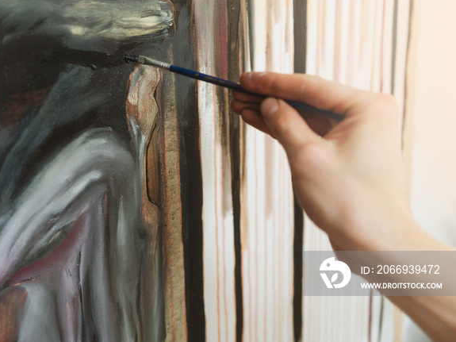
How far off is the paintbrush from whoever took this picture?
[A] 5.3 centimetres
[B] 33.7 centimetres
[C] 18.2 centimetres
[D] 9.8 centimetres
[B]

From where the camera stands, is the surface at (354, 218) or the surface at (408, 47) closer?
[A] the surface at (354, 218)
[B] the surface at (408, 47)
[A]

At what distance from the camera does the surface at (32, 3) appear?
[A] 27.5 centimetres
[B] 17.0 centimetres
[A]

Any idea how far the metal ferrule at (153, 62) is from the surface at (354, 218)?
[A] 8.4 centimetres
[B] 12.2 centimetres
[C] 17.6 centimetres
[C]

